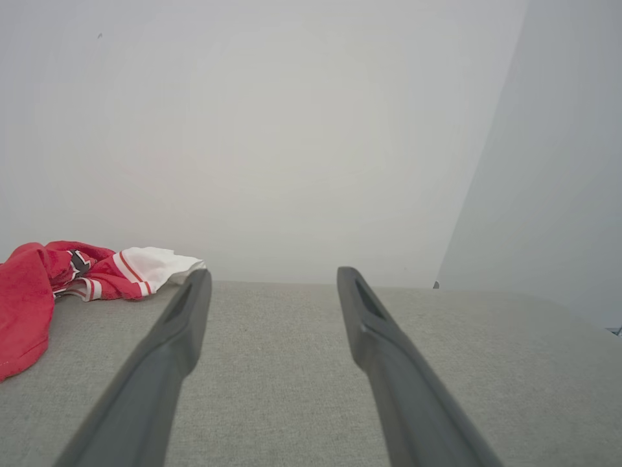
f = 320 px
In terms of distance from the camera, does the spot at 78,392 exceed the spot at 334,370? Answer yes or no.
no
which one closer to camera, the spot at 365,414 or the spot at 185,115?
spot at 365,414
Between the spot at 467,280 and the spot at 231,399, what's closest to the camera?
spot at 231,399
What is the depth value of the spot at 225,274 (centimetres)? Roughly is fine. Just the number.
67
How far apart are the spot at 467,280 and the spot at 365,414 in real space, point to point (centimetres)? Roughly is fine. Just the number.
66
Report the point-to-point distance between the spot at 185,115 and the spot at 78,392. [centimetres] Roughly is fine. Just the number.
45
